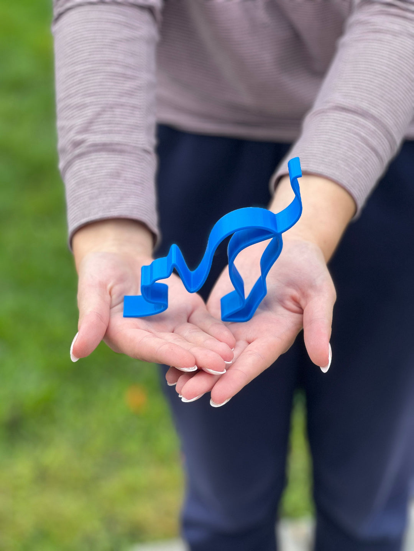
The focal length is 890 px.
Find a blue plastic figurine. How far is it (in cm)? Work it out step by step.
Location: (241, 238)
Edges: (124, 315), (301, 206)
Size in the image = sqrt((301 - 124)**2 + (315 - 206)**2) = 208 px
True size ~ 15.0 cm
Distance = focal length * true size / size in the image = 890 * 15.0 / 208 = 64.2 cm
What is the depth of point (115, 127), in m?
0.671
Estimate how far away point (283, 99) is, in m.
0.729
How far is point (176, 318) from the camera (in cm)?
65.9
